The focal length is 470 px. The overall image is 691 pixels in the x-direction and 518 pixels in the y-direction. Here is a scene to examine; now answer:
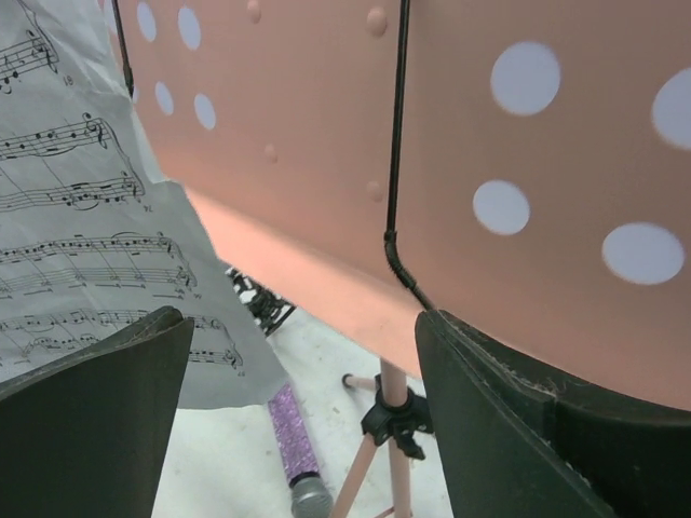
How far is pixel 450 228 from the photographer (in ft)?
0.594

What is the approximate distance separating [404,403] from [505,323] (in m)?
0.207

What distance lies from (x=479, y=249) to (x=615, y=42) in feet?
0.256

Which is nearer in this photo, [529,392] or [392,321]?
[529,392]

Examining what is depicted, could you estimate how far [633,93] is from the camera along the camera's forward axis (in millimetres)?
122

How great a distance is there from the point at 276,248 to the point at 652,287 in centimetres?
16.9

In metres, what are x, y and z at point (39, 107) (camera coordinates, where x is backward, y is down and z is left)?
(-0.137, -0.047, 0.095)

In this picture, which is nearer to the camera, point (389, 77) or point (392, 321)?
point (389, 77)

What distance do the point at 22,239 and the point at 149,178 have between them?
7.9 centimetres

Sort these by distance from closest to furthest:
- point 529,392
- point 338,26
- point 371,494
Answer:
point 529,392 → point 338,26 → point 371,494

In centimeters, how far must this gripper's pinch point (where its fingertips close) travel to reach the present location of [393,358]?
5.8

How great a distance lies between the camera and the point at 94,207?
0.159 metres

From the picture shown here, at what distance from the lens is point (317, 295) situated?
0.738 feet

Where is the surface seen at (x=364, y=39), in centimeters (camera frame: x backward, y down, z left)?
(-16.6, -7.8, -0.7)

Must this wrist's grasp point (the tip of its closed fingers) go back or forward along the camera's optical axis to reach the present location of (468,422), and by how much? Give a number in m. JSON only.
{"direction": "back", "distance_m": 0.042}

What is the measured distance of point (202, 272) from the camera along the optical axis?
167 mm

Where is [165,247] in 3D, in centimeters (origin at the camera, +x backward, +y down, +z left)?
(-16.3, -0.4, 6.4)

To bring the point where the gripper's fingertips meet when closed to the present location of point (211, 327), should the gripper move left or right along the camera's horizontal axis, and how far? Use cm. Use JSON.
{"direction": "left", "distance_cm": 4.0}

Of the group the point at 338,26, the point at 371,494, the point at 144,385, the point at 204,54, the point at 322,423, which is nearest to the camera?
the point at 144,385

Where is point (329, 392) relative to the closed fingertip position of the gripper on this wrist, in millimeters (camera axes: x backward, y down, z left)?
(-550, 181, 10)

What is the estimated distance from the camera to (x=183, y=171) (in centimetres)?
30.3

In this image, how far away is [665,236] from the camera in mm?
134

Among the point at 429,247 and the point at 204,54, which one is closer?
the point at 429,247

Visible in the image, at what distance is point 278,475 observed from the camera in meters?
0.608

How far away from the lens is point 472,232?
175 millimetres

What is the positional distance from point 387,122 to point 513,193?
5.3 centimetres

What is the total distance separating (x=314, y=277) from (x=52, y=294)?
4.80 inches
